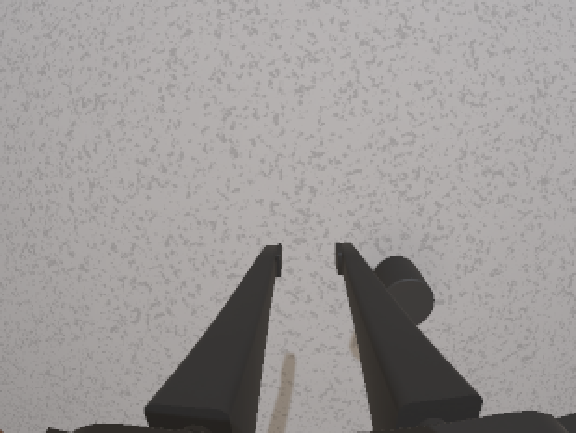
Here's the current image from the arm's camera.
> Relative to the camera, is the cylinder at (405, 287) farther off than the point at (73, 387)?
No
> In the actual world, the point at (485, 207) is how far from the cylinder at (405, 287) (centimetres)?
Approx. 8.6 centimetres
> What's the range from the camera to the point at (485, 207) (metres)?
Approx. 0.245 metres
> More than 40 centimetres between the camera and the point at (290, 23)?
No
